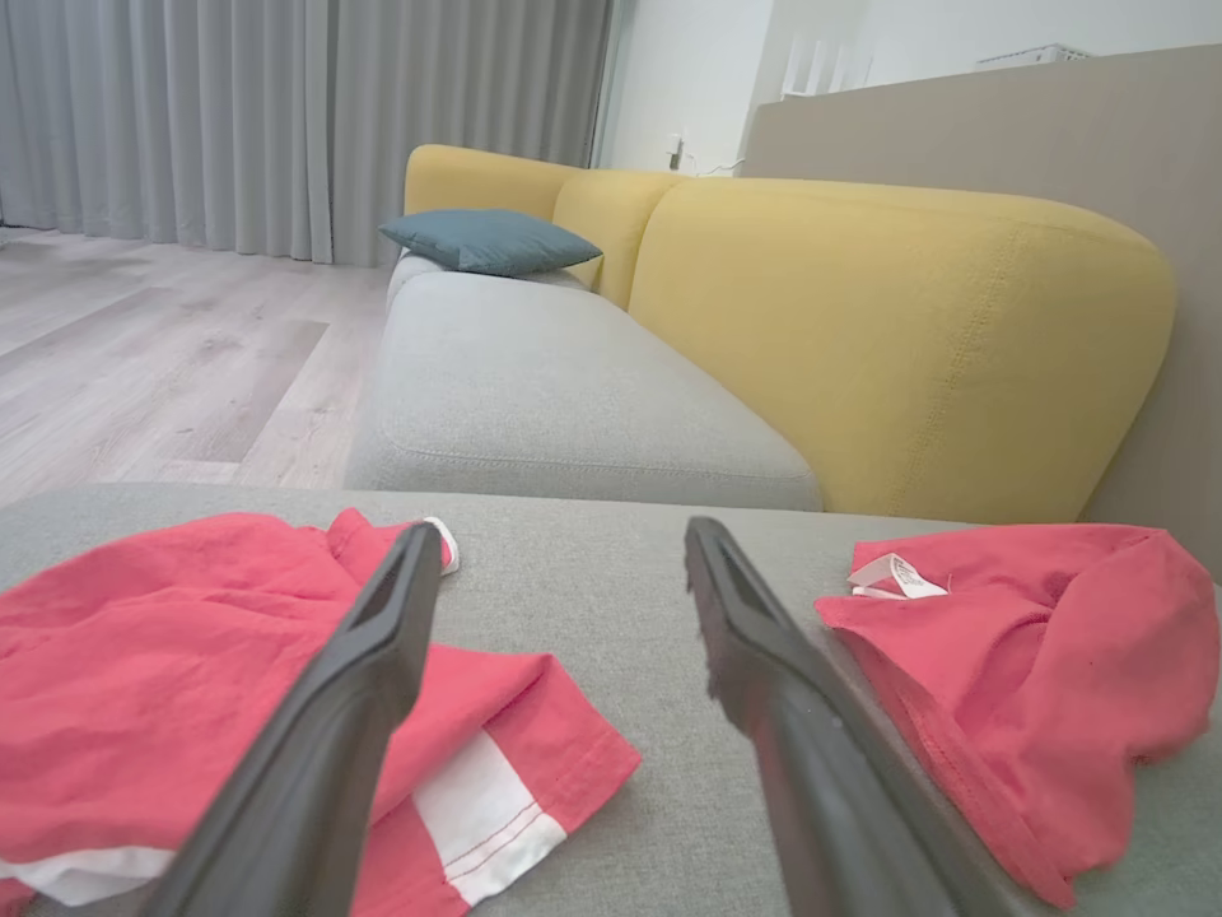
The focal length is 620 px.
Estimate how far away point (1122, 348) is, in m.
0.661
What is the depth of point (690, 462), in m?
0.708
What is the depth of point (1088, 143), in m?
0.811
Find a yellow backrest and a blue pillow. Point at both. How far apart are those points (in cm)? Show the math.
Yellow backrest: at (929, 322), depth ≈ 67.3 cm
Blue pillow: at (504, 243), depth ≈ 165.8 cm
Gap across the image ≈ 72.4 cm
Depth gap = 165.8 - 67.3 = 98.5 cm
Total distance = √(gap across the image² + depth gap²) = √(72.4² + 98.5²) = 122.2 cm
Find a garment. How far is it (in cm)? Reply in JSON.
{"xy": [24, 778], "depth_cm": 19.5}
